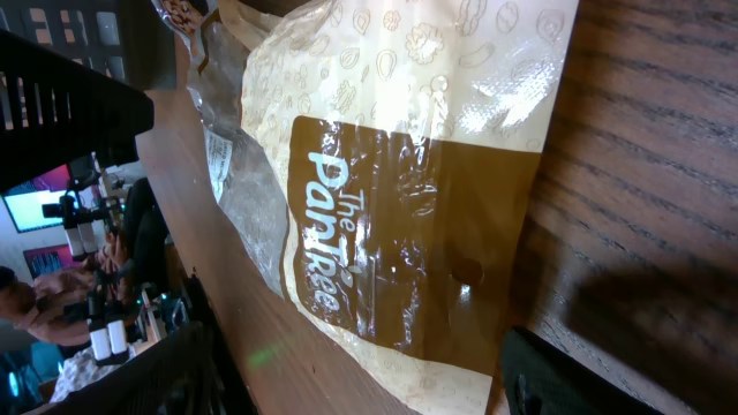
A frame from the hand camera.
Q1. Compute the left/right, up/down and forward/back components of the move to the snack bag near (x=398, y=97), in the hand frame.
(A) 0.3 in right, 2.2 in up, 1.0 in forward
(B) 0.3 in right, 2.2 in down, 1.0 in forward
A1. (A) 0.3 in right, 2.2 in up, 1.0 in forward

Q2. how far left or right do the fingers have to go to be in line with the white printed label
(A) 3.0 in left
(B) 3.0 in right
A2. (A) 3.0 in left

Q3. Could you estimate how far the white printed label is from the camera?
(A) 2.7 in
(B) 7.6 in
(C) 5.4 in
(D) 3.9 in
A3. (B) 7.6 in

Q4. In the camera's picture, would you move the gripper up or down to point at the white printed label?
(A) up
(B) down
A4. (A) up

